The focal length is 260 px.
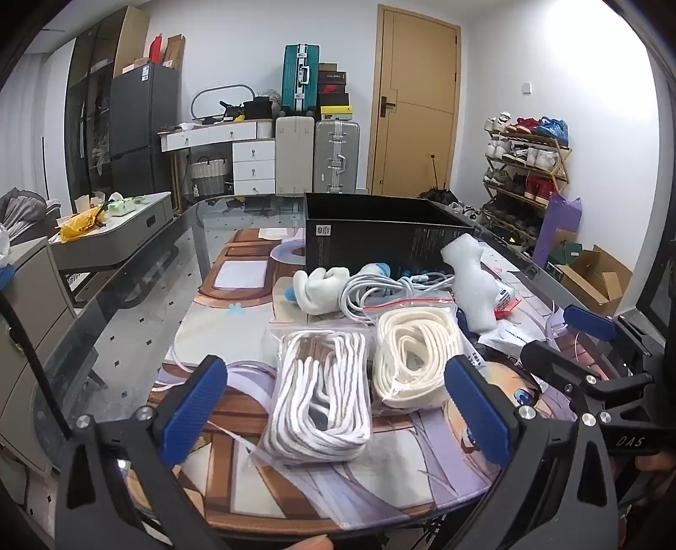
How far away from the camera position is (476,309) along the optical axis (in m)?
0.199

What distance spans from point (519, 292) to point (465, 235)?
14.1 cm

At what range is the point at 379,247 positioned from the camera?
0.240m

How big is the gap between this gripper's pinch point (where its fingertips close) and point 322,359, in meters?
0.033

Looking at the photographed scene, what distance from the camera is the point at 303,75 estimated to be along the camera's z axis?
4.931 feet

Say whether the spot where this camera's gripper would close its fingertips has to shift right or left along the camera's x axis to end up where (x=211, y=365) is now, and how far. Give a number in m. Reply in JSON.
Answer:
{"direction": "left", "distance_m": 0.049}

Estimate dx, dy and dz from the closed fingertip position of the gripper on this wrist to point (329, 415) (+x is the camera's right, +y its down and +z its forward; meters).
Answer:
(-0.004, 0.034, -0.010)

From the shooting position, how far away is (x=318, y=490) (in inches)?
3.92

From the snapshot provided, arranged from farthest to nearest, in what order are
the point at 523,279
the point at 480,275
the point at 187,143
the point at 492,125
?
the point at 187,143 → the point at 492,125 → the point at 523,279 → the point at 480,275

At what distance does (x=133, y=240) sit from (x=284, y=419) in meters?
1.088

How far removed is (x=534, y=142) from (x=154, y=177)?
9.518ft

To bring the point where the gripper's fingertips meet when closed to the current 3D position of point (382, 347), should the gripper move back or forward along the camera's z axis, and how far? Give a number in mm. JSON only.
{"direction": "forward", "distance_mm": 36}

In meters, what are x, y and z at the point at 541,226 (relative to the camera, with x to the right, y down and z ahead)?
(1.312, -0.354, 1.255)

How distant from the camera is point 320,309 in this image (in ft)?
0.692

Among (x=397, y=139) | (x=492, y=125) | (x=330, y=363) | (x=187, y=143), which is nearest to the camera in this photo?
(x=330, y=363)

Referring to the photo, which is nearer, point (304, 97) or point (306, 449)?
point (306, 449)

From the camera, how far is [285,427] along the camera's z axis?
0.371 feet

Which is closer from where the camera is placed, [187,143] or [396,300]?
[396,300]

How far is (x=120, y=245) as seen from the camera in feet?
2.410

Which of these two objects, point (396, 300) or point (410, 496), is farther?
point (396, 300)

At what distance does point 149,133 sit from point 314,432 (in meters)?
2.395

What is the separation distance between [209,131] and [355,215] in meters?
1.941

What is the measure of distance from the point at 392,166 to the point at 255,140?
136.5cm

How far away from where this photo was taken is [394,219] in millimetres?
348

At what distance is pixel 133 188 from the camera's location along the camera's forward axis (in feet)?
5.409

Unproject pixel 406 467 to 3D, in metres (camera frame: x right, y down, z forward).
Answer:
(0.038, 0.102, 0.111)

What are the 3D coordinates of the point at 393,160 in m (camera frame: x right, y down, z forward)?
(0.568, -1.206, 2.356)
